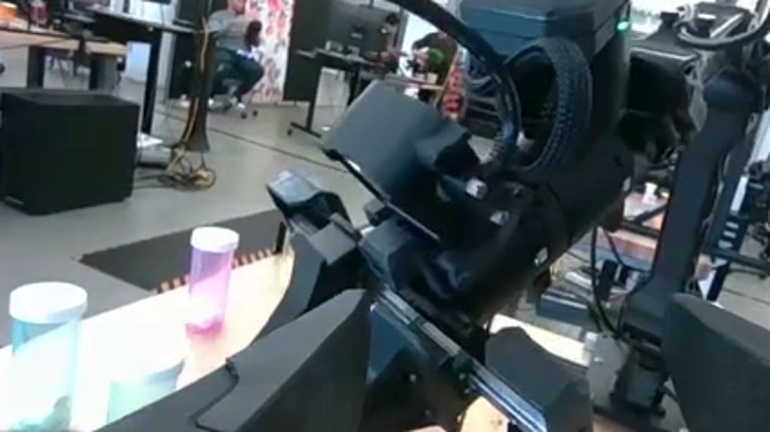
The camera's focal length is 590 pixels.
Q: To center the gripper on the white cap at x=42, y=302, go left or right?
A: left
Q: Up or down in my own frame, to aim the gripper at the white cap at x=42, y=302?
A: down
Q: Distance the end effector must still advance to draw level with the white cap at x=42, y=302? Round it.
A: about 0.12m
